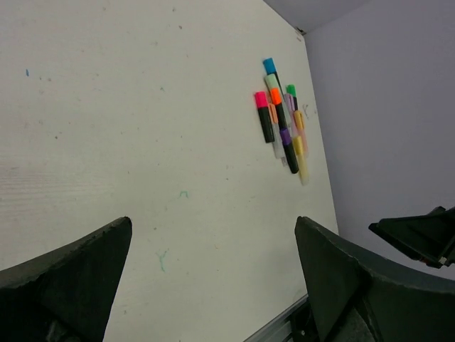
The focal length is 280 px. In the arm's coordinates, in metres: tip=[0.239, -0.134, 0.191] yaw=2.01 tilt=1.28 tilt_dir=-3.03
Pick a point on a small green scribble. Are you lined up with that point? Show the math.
Small green scribble: at (160, 256)
Where the gripper would land if lowered vertically: (78, 234)
Offset right in the image: about 0.098 m
Offset up in the image: about -0.020 m
Image right, in the arm's axes = (cos(yaw), sin(yaw)) = (cos(2.01), sin(2.01)) = (-0.425, 0.905)
Image up, in the arm's axes = (-sin(yaw), cos(yaw)) = (-0.905, -0.425)
Move = offset right * image right + offset up * image up = 0.098 * (-0.425, 0.905) + (-0.020) * (-0.905, -0.425) = (-0.024, 0.097) m
New position = tip + move = (0.239, -0.134) + (-0.024, 0.097) = (0.215, -0.037) m
Distance to move = sqrt((-0.024)^2 + 0.097^2) = 0.100 m
Lined up (within 0.02 m)? 0.100 >= 0.02, so no
